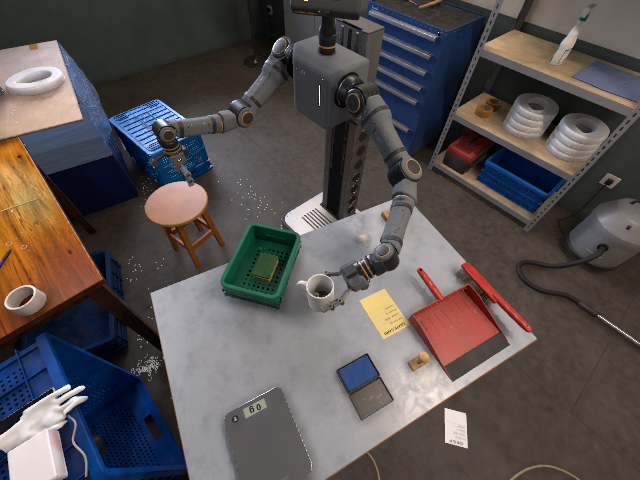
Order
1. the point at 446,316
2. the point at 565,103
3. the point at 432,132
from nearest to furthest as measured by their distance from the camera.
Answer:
the point at 446,316 < the point at 565,103 < the point at 432,132

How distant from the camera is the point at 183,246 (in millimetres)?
1841

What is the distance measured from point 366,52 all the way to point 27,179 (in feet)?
5.018

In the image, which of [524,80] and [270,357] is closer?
[270,357]

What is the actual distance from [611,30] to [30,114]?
3201 millimetres

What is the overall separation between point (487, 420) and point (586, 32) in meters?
2.246

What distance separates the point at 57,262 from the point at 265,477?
3.331 feet

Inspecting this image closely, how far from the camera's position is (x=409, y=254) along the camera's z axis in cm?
115.5

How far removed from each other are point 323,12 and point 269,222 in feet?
4.715

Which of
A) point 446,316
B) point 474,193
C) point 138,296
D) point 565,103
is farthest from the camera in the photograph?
point 474,193

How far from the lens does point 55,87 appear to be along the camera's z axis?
1735mm

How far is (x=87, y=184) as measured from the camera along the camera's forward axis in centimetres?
201.5

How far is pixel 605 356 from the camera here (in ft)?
5.567

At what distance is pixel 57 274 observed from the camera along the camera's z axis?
1.059 m

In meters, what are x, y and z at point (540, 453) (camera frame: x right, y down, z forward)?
(1.038, 1.005, 1.421)

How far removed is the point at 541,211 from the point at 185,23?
4.008 metres

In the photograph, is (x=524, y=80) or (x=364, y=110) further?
(x=524, y=80)

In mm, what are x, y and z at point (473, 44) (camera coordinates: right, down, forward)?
(1120, -1426, 2202)

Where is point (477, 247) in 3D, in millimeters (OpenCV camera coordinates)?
(1103, 53, 2114)

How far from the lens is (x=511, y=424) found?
1487 millimetres

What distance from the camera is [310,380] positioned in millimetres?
883

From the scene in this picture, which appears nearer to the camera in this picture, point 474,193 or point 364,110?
point 364,110

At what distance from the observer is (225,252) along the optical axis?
202.4cm
